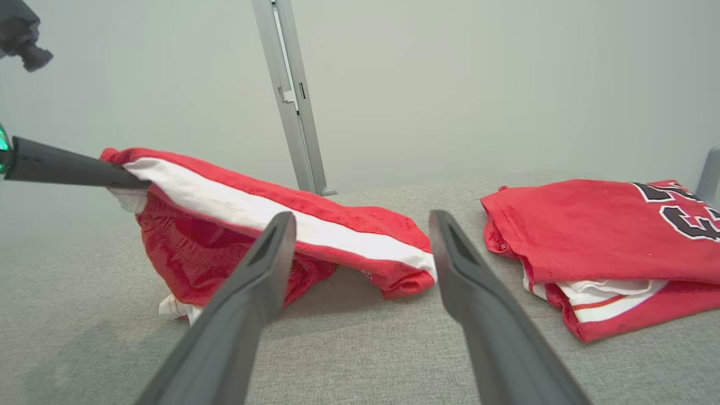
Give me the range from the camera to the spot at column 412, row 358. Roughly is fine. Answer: 25 centimetres
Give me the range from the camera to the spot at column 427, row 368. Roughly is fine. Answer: 24 centimetres
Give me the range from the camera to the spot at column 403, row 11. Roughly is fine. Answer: 68 centimetres
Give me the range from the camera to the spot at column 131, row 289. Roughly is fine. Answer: 36 centimetres
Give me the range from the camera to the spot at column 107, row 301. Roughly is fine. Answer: 34 centimetres
